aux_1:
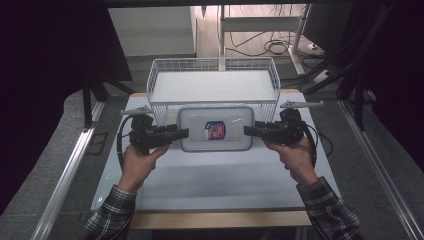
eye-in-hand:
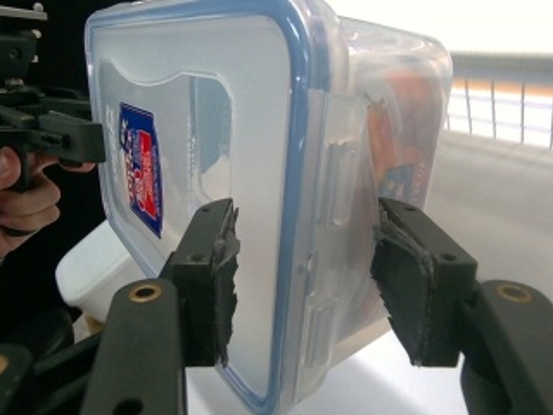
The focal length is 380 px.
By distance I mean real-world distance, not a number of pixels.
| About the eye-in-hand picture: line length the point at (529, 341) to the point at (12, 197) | 33.5 centimetres. |
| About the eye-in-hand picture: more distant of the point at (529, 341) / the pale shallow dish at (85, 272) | The pale shallow dish at (85, 272). |
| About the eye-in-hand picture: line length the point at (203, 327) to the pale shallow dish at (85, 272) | 43.1 centimetres. |
